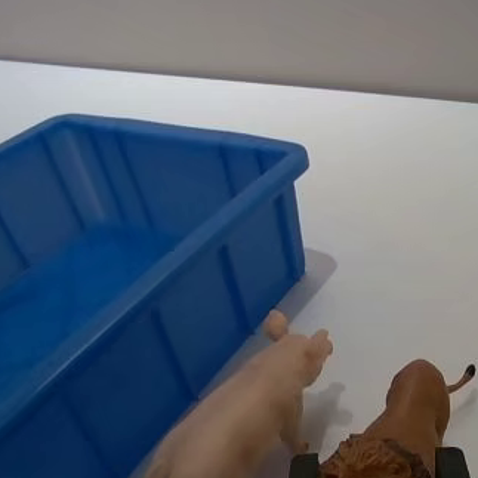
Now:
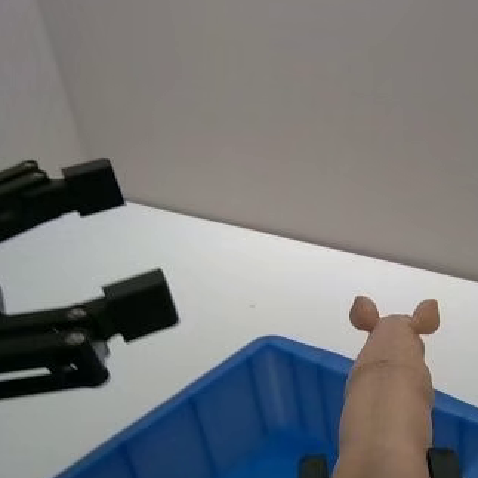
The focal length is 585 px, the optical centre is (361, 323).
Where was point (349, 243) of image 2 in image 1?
[186, 70]
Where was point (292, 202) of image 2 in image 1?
[117, 30]
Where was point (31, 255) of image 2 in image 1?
out of view
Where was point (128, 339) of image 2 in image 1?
out of view
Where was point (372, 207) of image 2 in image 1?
[201, 23]
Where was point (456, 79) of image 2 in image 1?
out of view
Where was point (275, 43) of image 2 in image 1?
out of view
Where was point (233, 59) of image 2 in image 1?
out of view
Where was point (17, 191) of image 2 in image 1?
out of view
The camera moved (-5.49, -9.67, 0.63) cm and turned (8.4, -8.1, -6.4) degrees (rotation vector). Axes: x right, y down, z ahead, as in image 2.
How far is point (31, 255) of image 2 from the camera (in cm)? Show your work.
Match in image 1: out of view, so can't triangulate
Depth ~ 70.5 cm
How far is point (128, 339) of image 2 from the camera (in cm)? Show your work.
Match in image 1: out of view, so can't triangulate
Depth ~ 18.5 cm
